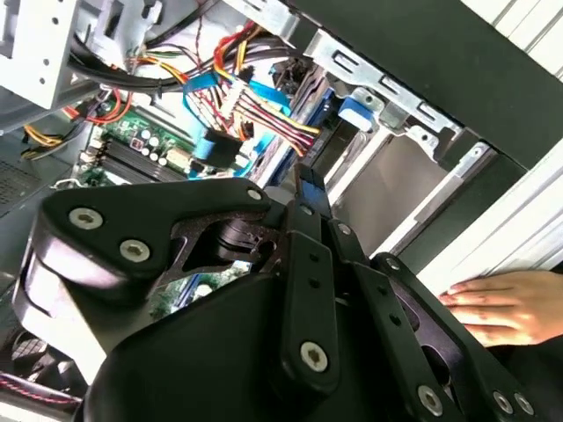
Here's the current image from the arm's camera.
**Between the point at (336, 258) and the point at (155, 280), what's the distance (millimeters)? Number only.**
61

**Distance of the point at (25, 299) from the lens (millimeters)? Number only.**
75

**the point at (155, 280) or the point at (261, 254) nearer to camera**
point at (155, 280)

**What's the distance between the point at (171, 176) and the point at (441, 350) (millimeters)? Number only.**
304

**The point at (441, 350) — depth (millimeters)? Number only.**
98

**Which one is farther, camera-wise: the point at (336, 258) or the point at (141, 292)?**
point at (336, 258)

